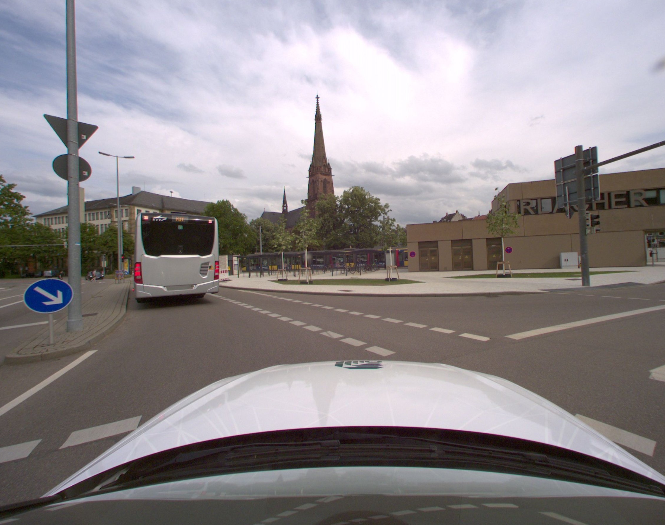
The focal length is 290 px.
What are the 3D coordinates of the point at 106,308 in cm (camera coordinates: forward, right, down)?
(1018, -740, 146)

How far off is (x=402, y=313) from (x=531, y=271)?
19430 mm

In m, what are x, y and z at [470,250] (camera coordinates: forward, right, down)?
(25.36, 12.73, -1.08)

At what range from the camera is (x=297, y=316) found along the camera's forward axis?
7.74 m

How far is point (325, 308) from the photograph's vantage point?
8796mm

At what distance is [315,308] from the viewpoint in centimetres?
881

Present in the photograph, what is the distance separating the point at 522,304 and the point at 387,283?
34.2 feet

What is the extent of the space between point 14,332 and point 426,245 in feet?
84.2

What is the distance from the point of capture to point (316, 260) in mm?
40241

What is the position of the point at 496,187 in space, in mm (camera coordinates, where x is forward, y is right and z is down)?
(17851, 10808, -4853)

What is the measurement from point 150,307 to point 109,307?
3.76ft

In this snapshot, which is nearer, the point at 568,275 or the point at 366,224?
the point at 568,275

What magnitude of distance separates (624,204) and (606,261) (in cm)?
467

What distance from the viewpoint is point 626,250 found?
20.9m

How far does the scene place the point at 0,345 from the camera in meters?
6.26

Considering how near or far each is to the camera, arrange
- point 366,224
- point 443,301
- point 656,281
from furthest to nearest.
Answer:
point 366,224 > point 656,281 > point 443,301

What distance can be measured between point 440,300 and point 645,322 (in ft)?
16.4

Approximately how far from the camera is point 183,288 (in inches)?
400

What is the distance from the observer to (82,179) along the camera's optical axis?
22.2ft

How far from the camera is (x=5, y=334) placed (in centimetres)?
747

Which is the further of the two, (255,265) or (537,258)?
(255,265)

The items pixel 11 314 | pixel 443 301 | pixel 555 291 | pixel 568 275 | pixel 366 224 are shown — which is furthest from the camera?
pixel 366 224

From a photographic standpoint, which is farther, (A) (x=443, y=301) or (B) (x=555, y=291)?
(B) (x=555, y=291)
